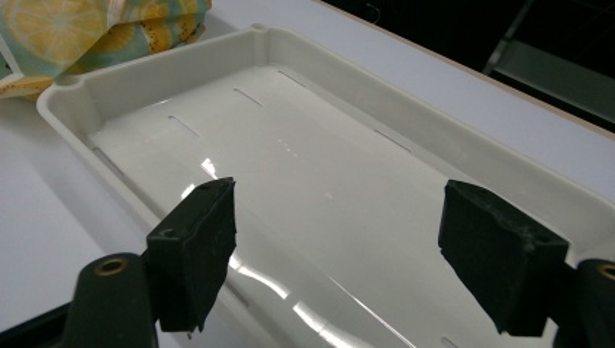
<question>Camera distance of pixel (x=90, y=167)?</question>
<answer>15.7 cm.</answer>
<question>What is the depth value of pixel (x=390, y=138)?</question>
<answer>26.4 cm.</answer>
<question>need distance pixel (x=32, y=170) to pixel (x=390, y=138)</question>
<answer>25.3 cm.</answer>
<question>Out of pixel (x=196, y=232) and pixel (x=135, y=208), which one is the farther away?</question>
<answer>Pixel (x=135, y=208).</answer>
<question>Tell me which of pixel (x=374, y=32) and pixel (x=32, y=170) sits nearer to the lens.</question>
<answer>Pixel (x=32, y=170).</answer>
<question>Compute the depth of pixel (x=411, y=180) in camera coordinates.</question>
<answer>23.4 cm.</answer>
